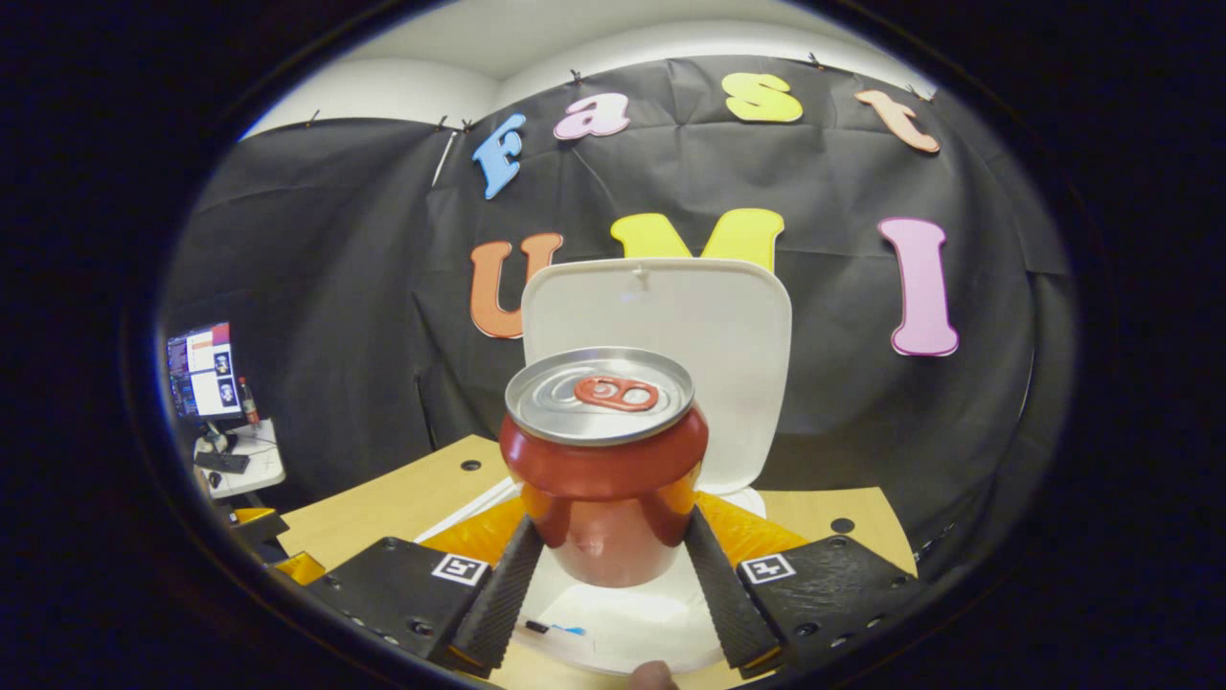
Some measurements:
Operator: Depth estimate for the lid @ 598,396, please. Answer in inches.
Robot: 3.4
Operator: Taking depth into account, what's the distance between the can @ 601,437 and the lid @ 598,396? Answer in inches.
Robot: 0.7
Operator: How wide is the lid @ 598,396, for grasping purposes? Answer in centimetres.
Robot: 5.6
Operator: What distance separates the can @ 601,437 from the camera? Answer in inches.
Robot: 2.8
